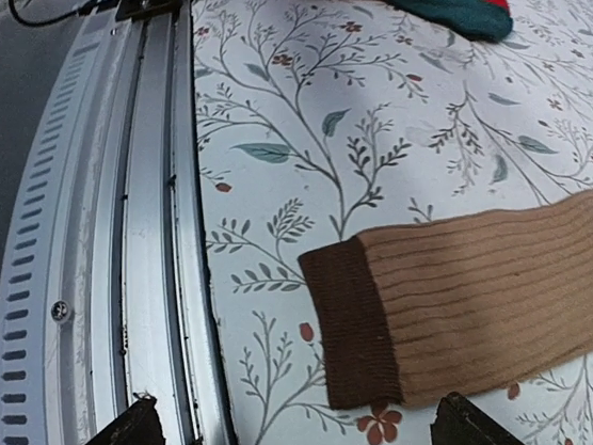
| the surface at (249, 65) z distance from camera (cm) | 24.8 |
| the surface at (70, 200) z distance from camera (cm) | 18.8 |
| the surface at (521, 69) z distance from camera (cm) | 24.9 |
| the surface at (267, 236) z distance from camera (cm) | 17.3 |
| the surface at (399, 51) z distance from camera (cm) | 25.5 |
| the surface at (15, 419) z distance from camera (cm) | 12.1 |
